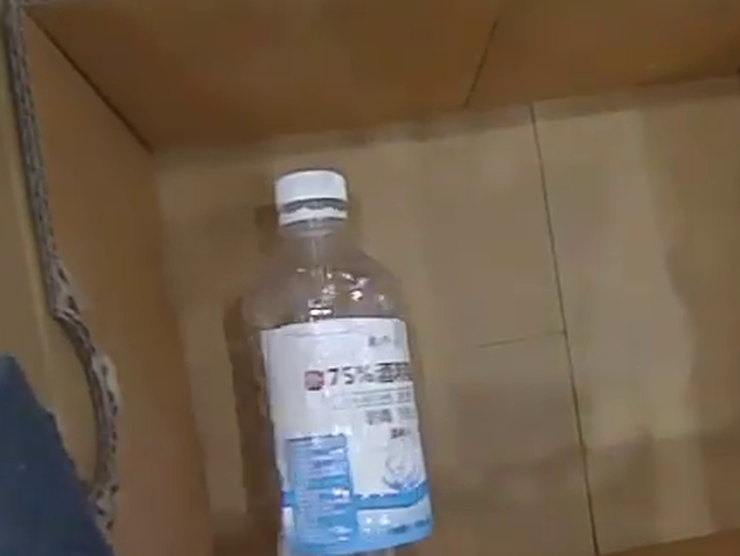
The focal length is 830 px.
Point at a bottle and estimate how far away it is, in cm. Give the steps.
Position in the image: (322, 310)
Edge pixels: (264, 396), (412, 377)
Span in the image = √((412 - 264)² + (396 - 377)²) = 149 px
Actual span ≈ 6.0 cm
Depth = focal length · actual span / span in the image = 830 · 6.0 / 149 = 33.4 cm
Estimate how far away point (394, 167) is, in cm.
38.5
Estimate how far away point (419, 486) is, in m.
0.343
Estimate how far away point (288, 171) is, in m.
0.377
